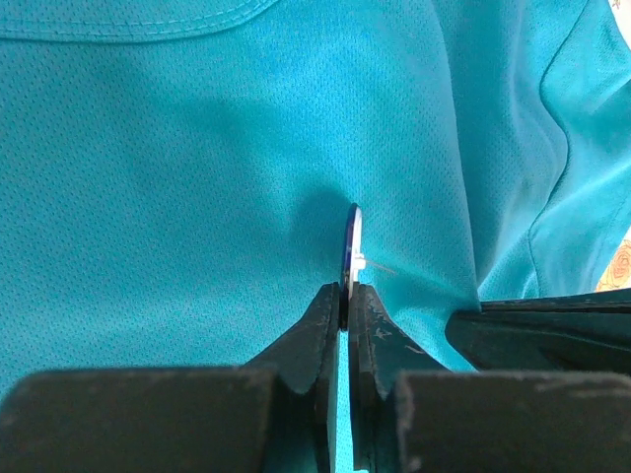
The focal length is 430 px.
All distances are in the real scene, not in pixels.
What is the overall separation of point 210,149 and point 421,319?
9.5cm

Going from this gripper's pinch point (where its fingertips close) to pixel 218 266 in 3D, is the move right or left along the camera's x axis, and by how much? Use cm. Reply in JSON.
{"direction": "left", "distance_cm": 4.4}

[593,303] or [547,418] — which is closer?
[547,418]

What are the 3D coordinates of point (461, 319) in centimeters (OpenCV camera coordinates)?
(5.0, 2.9, 14.1)

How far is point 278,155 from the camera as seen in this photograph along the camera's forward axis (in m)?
0.141

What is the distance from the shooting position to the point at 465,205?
0.149m

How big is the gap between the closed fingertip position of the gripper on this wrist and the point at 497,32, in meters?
0.114

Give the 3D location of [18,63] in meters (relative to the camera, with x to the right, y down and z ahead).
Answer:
(-0.074, -0.044, 0.114)

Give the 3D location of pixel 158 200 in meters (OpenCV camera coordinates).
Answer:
(-0.047, -0.011, 0.132)

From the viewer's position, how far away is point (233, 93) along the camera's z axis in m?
0.133

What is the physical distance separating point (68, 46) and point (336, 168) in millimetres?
81

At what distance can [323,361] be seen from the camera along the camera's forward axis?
0.080 m

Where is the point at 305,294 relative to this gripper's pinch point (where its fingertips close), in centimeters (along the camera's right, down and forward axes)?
(-1.6, 0.0, 0.5)

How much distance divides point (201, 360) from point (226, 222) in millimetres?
48

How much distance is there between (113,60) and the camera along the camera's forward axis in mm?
121

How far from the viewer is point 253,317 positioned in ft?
0.493

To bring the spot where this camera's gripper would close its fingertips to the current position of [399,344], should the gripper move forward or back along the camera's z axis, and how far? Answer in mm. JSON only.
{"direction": "back", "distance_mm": 61}

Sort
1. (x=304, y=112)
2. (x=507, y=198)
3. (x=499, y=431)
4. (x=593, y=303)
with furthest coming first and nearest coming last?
(x=507, y=198) → (x=304, y=112) → (x=593, y=303) → (x=499, y=431)

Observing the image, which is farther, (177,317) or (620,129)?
(620,129)

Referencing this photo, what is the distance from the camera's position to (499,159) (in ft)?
0.525

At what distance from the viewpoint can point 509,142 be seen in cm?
16.0

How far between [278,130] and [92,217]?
0.060 m

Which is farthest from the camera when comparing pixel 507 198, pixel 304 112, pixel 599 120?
pixel 599 120

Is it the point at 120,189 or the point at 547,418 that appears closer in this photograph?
the point at 547,418

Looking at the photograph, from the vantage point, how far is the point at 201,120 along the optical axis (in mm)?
132

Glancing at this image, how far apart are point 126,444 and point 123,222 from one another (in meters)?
0.110
